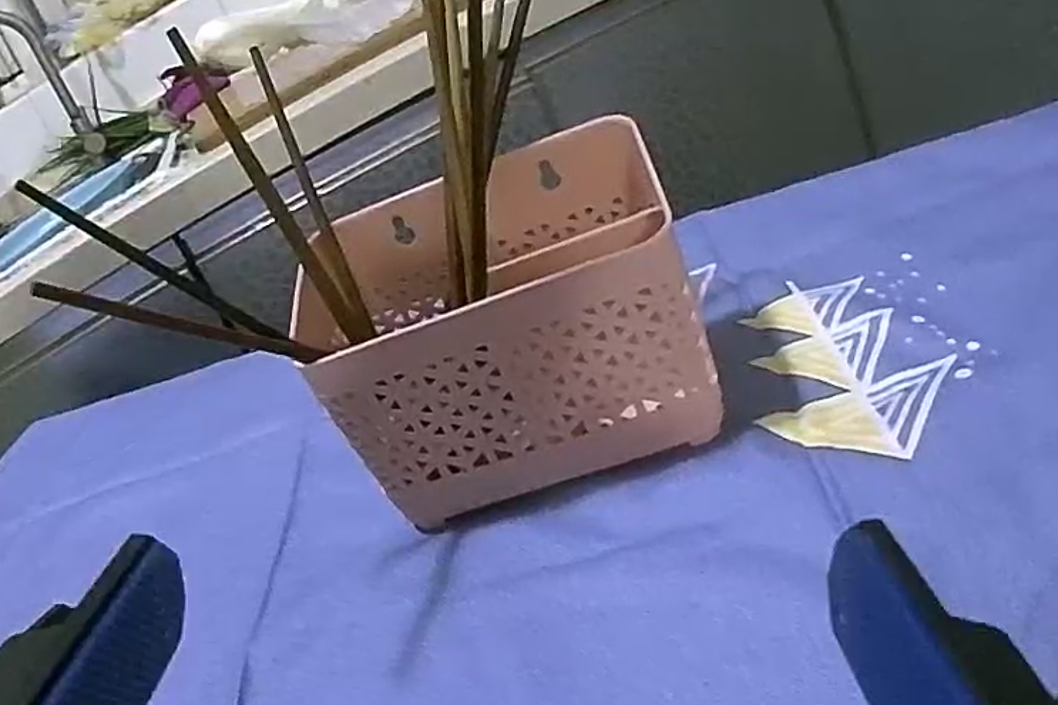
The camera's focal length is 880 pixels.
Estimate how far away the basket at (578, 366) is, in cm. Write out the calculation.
Real span ≈ 15.7 cm
Edge pixels: (313, 390), (684, 270)
Span in pixels = √((684 − 313)² + (390 − 270)²) = 390 px
Distance from the camera = focal length × real span / span in pixels = 880 × 15.7 / 390 = 35.4 cm
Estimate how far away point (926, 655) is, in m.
0.090
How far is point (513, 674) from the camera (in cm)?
31.3
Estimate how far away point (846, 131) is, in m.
1.001
